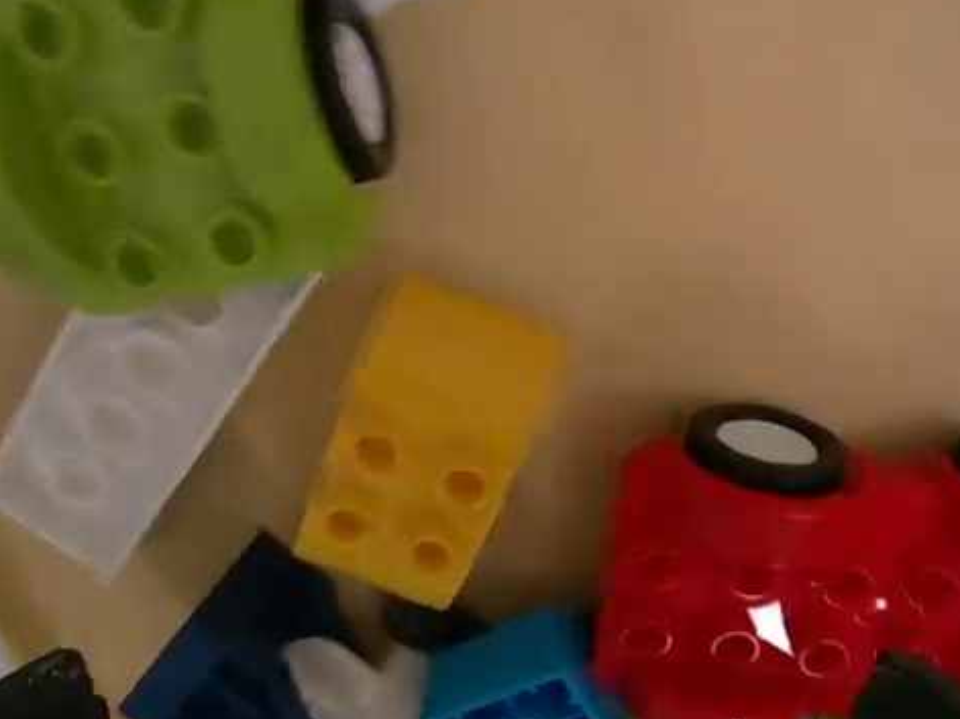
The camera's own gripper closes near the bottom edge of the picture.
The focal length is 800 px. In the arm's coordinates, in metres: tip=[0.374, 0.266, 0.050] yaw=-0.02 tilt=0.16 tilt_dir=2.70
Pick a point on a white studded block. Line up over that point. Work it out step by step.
White studded block: at (137, 412)
Where the gripper would land: (515, 499)
Error right in the image ≈ -0.072 m
Error up in the image ≈ 0.011 m
Image right, in the arm's axes = (cos(yaw), sin(yaw)) = (cos(-0.02), sin(-0.02)) = (1.000, -0.020)
Image up, in the arm's axes = (-sin(yaw), cos(yaw)) = (0.020, 1.000)
Move = error right * image right + error up * image up = -0.072 * (1.000, -0.020) + 0.011 * (0.020, 1.000) = (-0.072, 0.012) m
New position = tip + move = (0.374, 0.266) + (-0.072, 0.012) = (0.302, 0.278) m
Distance to move = sqrt((-0.072)^2 + 0.012^2) = 0.073 m
Lined up before moving (within 0.02 m)? 0.073 >= 0.02, so no
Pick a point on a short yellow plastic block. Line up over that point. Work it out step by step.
Short yellow plastic block: at (437, 424)
Where the gripper would land: (515, 499)
Error right in the image ≈ -0.013 m
Error up in the image ≈ 0.014 m
Image right, in the arm's axes = (cos(yaw), sin(yaw)) = (cos(-0.02), sin(-0.02)) = (1.000, -0.020)
Image up, in the arm's axes = (-sin(yaw), cos(yaw)) = (0.020, 1.000)
Move = error right * image right + error up * image up = -0.013 * (1.000, -0.020) + 0.014 * (0.020, 1.000) = (-0.013, 0.014) m
New position = tip + move = (0.374, 0.266) + (-0.013, 0.014) = (0.361, 0.280) m
Distance to move = sqrt((-0.013)^2 + 0.014^2) = 0.019 m
Lined up before moving (within 0.02 m)? 0.019 < 0.02, so yes
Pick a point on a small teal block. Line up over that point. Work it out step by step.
Small teal block: at (528, 717)
Where the gripper would land: (515, 499)
Error right in the image ≈ 0.004 m
Error up in the image ≈ -0.043 m
Image right, in the arm's axes = (cos(yaw), sin(yaw)) = (cos(-0.02), sin(-0.02)) = (1.000, -0.020)
Image up, in the arm's axes = (-sin(yaw), cos(yaw)) = (0.020, 1.000)
Move = error right * image right + error up * image up = 0.004 * (1.000, -0.020) + (-0.043) * (0.020, 1.000) = (0.003, -0.043) m
New position = tip + move = (0.374, 0.266) + (0.003, -0.043) = (0.377, 0.223) m
Distance to move = sqrt(0.003^2 + (-0.043)^2) = 0.043 m
Lined up before moving (within 0.02 m)? 0.043 >= 0.02, so no
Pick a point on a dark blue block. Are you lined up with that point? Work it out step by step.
Dark blue block: at (239, 669)
Where the gripper would land: (515, 499)
Error right in the image ≈ -0.050 m
Error up in the image ≈ -0.033 m
Image right, in the arm's axes = (cos(yaw), sin(yaw)) = (cos(-0.02), sin(-0.02)) = (1.000, -0.020)
Image up, in the arm's axes = (-sin(yaw), cos(yaw)) = (0.020, 1.000)
Move = error right * image right + error up * image up = -0.050 * (1.000, -0.020) + (-0.033) * (0.020, 1.000) = (-0.051, -0.032) m
New position = tip + move = (0.374, 0.266) + (-0.051, -0.032) = (0.323, 0.234) m
Distance to move = sqrt((-0.051)^2 + (-0.032)^2) = 0.060 m
Lined up (within 0.02 m)? 0.060 >= 0.02, so no
